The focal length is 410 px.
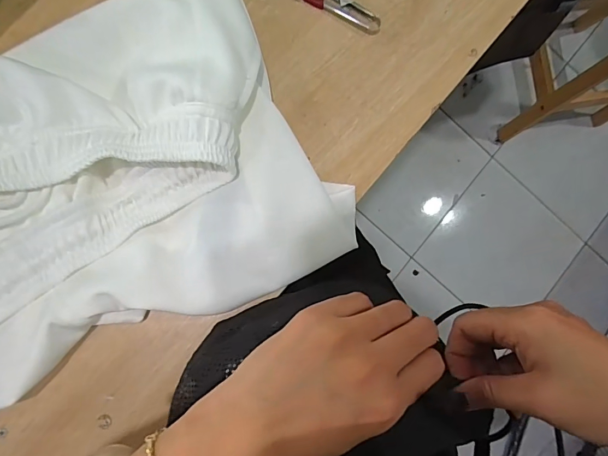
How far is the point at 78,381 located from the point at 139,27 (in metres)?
0.291

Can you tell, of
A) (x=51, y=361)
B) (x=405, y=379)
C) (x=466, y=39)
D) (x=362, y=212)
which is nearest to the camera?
(x=405, y=379)

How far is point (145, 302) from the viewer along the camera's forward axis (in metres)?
0.307

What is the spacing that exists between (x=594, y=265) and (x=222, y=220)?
4.348 ft

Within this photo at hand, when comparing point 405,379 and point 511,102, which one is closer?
point 405,379

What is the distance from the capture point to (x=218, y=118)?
30.6 centimetres

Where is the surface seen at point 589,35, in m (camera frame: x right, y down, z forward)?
(0.867, -0.582, 1.310)

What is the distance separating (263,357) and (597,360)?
0.583 ft

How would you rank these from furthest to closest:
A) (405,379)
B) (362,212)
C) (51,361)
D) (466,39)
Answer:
(362,212) → (466,39) → (51,361) → (405,379)

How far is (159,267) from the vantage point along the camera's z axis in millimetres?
315

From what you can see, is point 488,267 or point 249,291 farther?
point 488,267

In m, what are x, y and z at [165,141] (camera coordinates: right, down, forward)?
(-0.103, -0.064, 0.309)

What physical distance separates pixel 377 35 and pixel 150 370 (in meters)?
0.361

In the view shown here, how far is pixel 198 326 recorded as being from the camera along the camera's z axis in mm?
350

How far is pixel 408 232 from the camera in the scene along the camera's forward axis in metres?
1.213

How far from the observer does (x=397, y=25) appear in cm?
39.9

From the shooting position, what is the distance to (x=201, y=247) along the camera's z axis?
0.325 m

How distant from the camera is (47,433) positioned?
0.325m

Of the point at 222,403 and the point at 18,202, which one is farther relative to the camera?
the point at 18,202

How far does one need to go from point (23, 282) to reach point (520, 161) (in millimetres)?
1286

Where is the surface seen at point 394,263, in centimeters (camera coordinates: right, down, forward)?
(25.1, 10.2, 116.1)

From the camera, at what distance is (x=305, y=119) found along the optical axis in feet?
1.239

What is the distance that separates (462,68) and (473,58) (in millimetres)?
15
